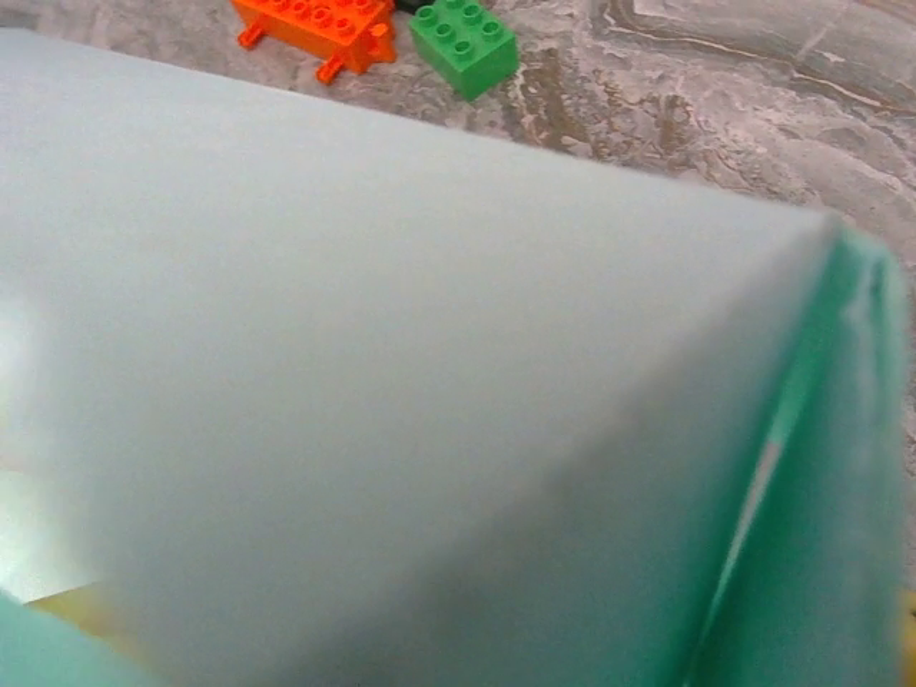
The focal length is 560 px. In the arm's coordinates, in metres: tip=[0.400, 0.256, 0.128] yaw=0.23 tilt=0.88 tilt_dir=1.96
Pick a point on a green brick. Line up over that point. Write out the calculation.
Green brick: at (468, 46)
Spot straight below the gripper: (524, 576)
Offset right in the image ≈ -0.010 m
Offset up in the image ≈ 0.225 m
Image right, in the arm's axes = (cos(yaw), sin(yaw)) = (cos(0.23), sin(0.23)) = (0.974, 0.228)
Image up, in the arm's axes = (-sin(yaw), cos(yaw)) = (-0.228, 0.974)
Move = offset right × image right + offset up × image up = -0.010 × (0.974, 0.228) + 0.225 × (-0.228, 0.974) = (-0.061, 0.217) m
Goal = tip + move = (0.400, 0.256) + (-0.061, 0.217) = (0.339, 0.473) m
Distance to move = √((-0.061)² + 0.217²) = 0.225 m
Already lined up (within 0.02 m)? 0.225 ≥ 0.02, so no
